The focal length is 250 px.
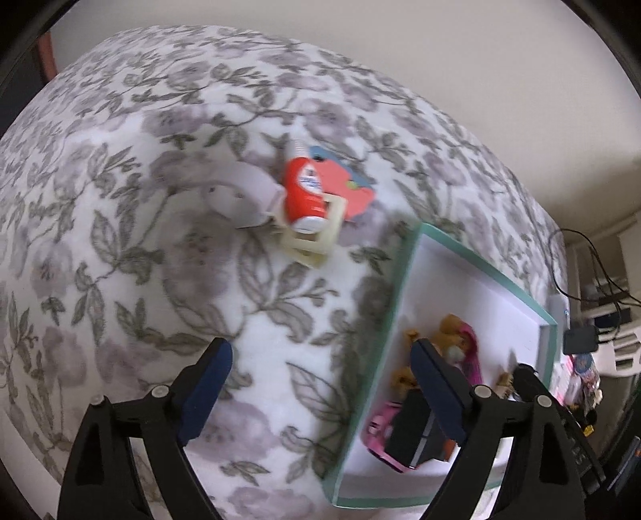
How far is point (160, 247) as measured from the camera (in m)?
0.16

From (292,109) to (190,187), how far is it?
5.54 inches

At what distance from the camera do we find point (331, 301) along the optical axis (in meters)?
0.18

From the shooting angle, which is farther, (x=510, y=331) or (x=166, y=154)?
(x=510, y=331)

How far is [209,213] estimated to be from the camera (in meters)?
0.17

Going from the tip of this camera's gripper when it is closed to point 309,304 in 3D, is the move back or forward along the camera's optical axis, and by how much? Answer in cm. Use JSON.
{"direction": "forward", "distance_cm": 4.7}

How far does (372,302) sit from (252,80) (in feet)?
0.95

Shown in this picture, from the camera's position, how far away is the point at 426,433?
0.12m

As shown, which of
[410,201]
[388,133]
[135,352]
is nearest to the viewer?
[135,352]

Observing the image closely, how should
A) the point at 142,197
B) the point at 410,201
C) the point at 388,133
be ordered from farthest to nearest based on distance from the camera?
the point at 388,133
the point at 410,201
the point at 142,197

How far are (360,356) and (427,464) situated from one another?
0.451 ft

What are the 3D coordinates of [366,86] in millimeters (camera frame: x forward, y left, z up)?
(270, -67, 269)

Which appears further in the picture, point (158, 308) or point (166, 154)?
point (166, 154)

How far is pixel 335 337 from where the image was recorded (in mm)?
176

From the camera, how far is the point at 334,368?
17.0 centimetres

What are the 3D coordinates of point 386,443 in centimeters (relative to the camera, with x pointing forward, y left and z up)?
(13.7, -4.6, -11.7)

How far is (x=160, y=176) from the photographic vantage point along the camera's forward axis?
0.554 feet

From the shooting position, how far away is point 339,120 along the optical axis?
9.18 inches

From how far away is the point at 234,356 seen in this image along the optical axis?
0.508 feet

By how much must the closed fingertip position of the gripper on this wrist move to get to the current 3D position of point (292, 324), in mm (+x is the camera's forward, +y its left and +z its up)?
(40, 19, 0)

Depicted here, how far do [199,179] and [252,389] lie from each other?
17.1 centimetres

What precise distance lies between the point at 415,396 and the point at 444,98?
1.423ft

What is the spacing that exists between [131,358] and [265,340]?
10.5cm

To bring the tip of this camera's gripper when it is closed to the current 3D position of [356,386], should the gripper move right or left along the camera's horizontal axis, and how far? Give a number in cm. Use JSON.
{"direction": "right", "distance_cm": 2.8}

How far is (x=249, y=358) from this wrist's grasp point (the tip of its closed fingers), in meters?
0.06

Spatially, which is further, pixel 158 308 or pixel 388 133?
pixel 388 133

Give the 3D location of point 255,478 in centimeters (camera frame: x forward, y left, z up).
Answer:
(13.2, 4.8, -15.2)
